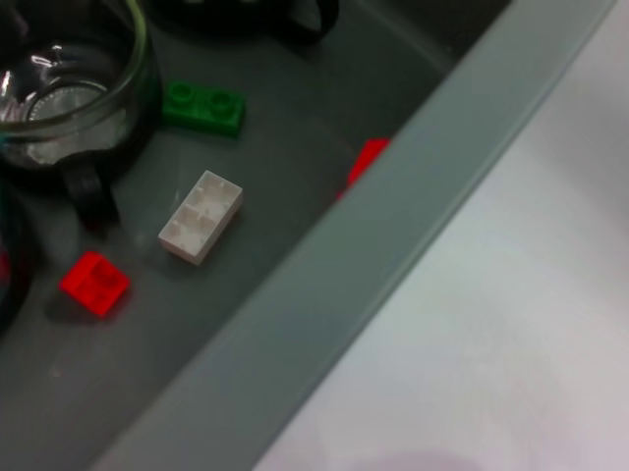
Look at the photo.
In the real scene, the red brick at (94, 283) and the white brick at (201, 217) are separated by 4.3 centimeters, point to point.
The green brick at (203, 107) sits 24.1 centimeters from the camera.
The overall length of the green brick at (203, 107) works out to 3.2 centimeters.
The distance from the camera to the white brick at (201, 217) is 21.8 centimeters.
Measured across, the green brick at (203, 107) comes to 1.8 centimeters.
